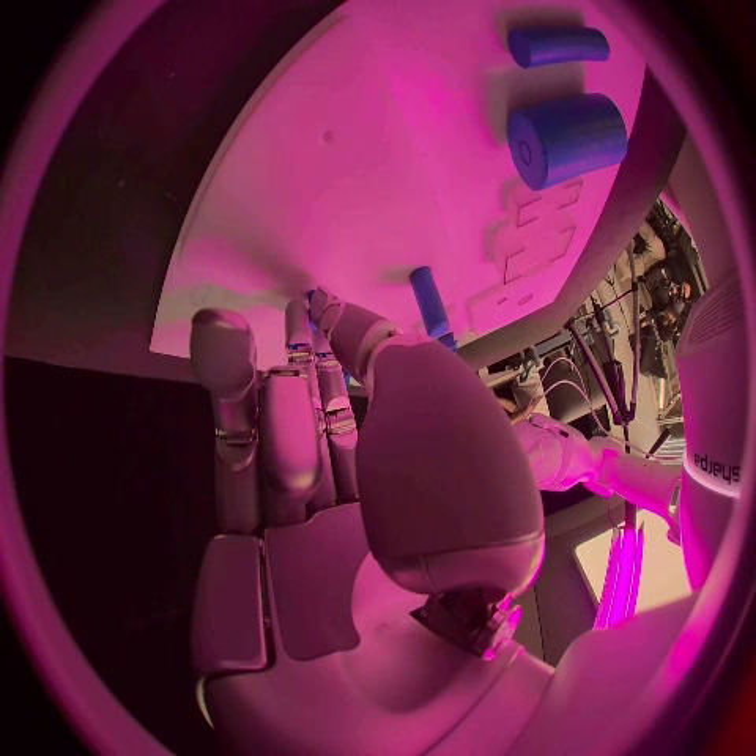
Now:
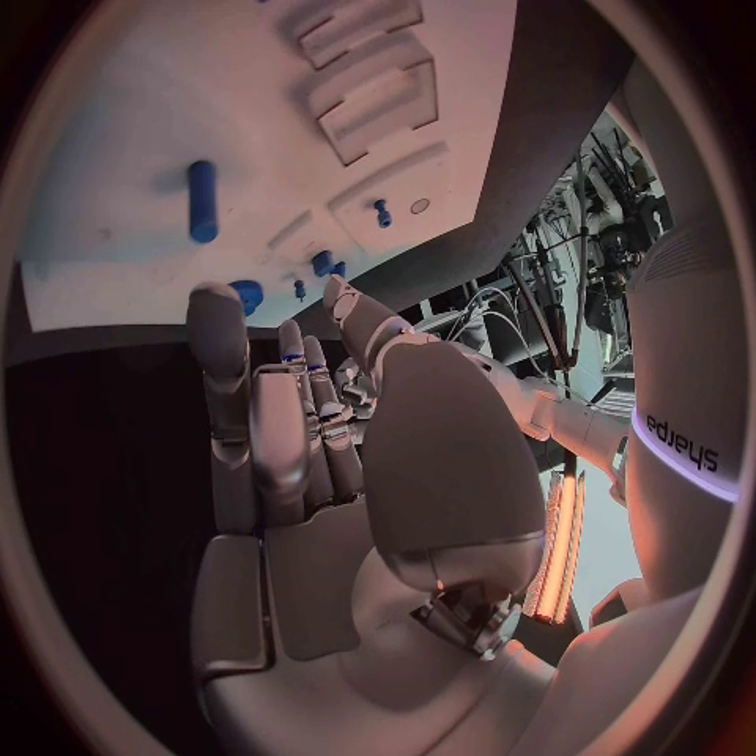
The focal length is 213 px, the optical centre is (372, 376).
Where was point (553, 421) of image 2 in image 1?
[615, 476]
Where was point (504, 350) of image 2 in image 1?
[562, 406]
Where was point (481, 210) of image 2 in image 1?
[560, 293]
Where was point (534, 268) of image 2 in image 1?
[591, 325]
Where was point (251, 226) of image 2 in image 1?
[410, 311]
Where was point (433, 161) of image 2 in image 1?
[544, 270]
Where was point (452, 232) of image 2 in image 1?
[536, 311]
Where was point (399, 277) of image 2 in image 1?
[483, 349]
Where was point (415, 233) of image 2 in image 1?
[511, 317]
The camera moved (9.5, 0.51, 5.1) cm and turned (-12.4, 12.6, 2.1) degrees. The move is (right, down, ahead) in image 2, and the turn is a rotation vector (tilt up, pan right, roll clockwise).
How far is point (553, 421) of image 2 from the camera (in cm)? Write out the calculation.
Match in image 1: (615, 476)
Lens distortion: too large to triangulate
Estimated depth ≈ 37.2 cm
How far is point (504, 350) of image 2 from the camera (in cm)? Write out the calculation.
Match in image 1: (562, 406)
Lens distortion: too large to triangulate
Estimated depth ≈ 134.5 cm
